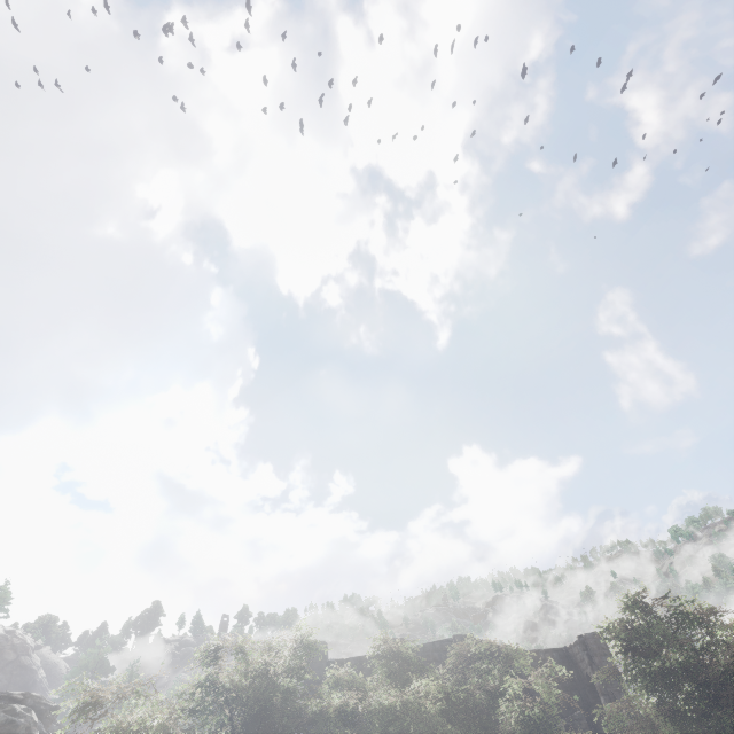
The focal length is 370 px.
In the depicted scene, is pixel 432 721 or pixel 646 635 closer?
pixel 432 721

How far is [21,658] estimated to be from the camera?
49.5 meters

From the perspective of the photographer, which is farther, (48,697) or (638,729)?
(48,697)

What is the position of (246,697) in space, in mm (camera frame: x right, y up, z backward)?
(-4180, -11432, -12680)

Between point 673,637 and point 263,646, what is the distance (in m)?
17.3

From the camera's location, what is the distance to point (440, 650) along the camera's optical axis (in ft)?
74.6

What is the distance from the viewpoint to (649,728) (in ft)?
41.0

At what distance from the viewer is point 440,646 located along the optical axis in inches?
901

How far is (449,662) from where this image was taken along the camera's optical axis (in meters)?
16.0

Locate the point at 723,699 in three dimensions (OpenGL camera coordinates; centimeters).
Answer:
(1231, -1148, -1269)

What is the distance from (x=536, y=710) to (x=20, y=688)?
70.6 m

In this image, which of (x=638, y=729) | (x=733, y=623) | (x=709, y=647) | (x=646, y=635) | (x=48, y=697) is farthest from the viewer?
(x=48, y=697)

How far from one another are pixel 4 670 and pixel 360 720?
63830 millimetres

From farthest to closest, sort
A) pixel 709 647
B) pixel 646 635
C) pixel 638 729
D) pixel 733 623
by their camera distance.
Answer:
pixel 733 623 → pixel 646 635 → pixel 709 647 → pixel 638 729

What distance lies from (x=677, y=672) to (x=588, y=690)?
17.4 meters

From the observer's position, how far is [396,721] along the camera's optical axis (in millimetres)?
12477

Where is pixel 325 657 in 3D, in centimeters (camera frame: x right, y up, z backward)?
(-258, -1789, -2258)

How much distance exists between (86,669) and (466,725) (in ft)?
201

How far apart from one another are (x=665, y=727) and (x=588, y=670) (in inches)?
741

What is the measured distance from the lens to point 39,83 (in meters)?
66.7

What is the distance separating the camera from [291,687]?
1369cm

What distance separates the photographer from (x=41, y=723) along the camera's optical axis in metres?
18.3

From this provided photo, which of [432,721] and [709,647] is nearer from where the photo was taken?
[432,721]
